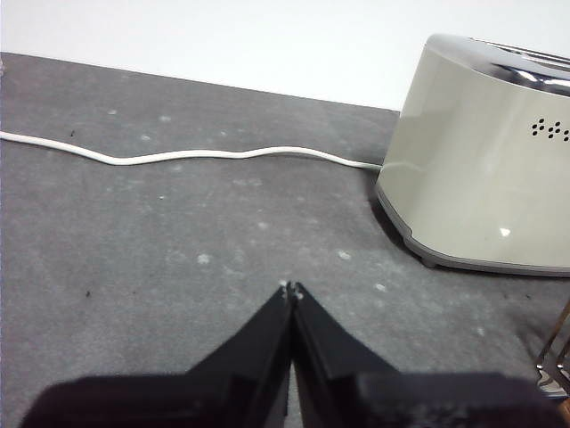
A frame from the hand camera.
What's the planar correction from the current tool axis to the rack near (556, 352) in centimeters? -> right 20.3 and down 13.6
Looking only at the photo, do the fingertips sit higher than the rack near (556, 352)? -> yes
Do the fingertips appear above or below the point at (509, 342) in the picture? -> above
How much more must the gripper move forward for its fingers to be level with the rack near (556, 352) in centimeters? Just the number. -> 13.9
